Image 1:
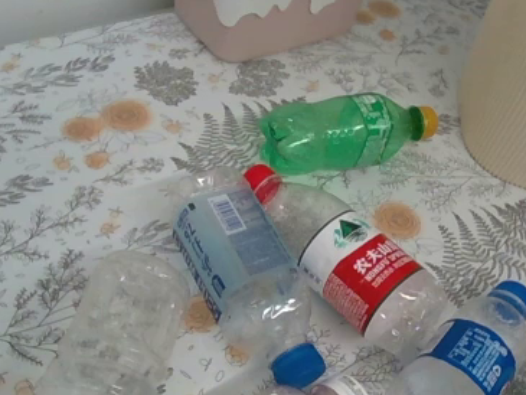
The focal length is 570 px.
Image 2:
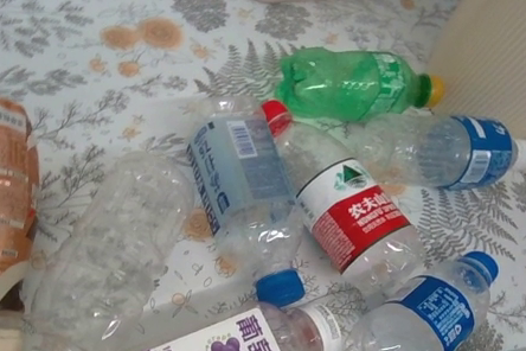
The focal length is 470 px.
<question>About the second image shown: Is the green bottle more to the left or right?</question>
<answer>right</answer>
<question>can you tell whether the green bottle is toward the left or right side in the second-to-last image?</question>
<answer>right</answer>
